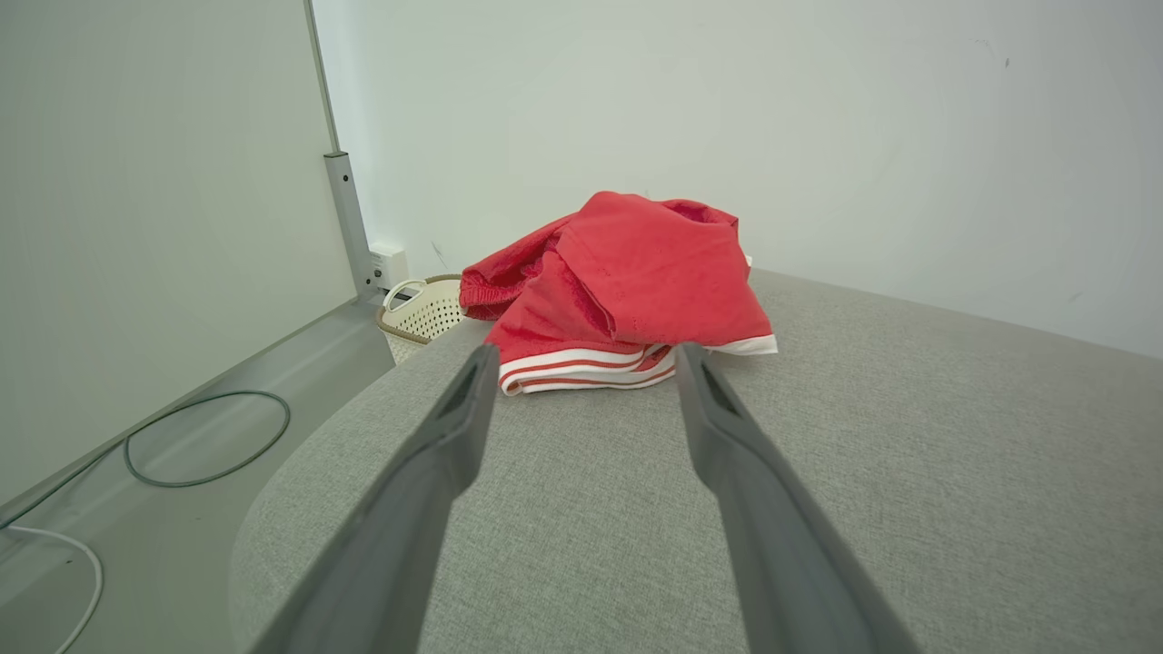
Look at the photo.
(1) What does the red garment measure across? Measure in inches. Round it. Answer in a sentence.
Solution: From the image, the width of the red garment is estimated at 7 in.
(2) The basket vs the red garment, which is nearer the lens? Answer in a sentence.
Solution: Comparing how far the basket and the red garment are from the camera, the nearer is the red garment.
